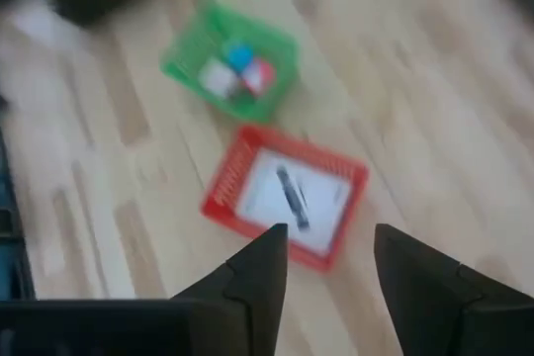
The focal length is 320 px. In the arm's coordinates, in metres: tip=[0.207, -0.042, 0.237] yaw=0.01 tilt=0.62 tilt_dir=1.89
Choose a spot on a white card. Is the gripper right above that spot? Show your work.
White card: pixel (285, 198)
Where the gripper would land: (360, 247)
Gap right in the image ≈ -0.083 m
Gap up in the image ≈ 0.056 m
Image right, in the arm's axes = (cos(yaw), sin(yaw)) = (cos(0.01), sin(0.01)) = (1.000, 0.010)
Image up, in the arm's axes = (-sin(yaw), cos(yaw)) = (-0.010, 1.000)
Move = gap right * image right + gap up * image up = -0.083 * (1.000, 0.010) + 0.056 * (-0.010, 1.000) = (-0.084, 0.055) m
Target = tip + move = (0.207, -0.042) + (-0.084, 0.055) = (0.123, 0.013) m
Length of the move = sqrt((-0.084)^2 + 0.055^2) = 0.100 m
Lined up (within 0.02 m)? 0.100 >= 0.02, so no
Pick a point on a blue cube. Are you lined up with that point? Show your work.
Blue cube: pixel (239, 56)
Where the gripper would land: (360, 247)
Gap right in the image ≈ -0.141 m
Gap up in the image ≈ 0.236 m
Image right, in the arm's axes = (cos(yaw), sin(yaw)) = (cos(0.01), sin(0.01)) = (1.000, 0.010)
Image up, in the arm's axes = (-sin(yaw), cos(yaw)) = (-0.010, 1.000)
Move = gap right * image right + gap up * image up = -0.141 * (1.000, 0.010) + 0.236 * (-0.010, 1.000) = (-0.143, 0.235) m
Target = tip + move = (0.207, -0.042) + (-0.143, 0.235) = (0.064, 0.193) m
Length of the move = sqrt((-0.143)^2 + 0.235^2) = 0.275 m
Lined up (within 0.02 m)? 0.275 >= 0.02, so no
